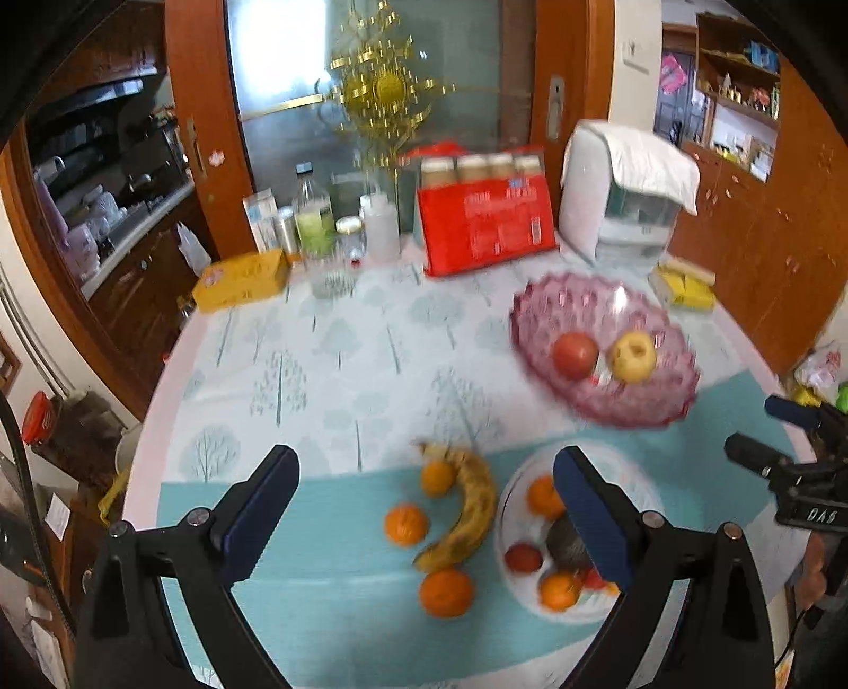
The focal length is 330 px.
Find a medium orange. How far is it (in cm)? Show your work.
Pixel: (437, 475)
Edges: (420, 478), (455, 478)
Size in the image = 455 - 420 = 35 px
Actual size: about 3.4 cm
Distance = focal length * actual size / size in the image = 330 * 3.4 / 35 = 32.1 cm
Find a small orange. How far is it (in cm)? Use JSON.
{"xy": [445, 594], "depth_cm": 21.6}
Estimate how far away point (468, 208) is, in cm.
49.3
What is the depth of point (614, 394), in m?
0.382
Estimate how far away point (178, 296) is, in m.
1.353
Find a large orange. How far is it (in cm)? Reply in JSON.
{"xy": [561, 587], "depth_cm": 21.3}
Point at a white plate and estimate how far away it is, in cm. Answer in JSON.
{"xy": [517, 524], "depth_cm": 28.7}
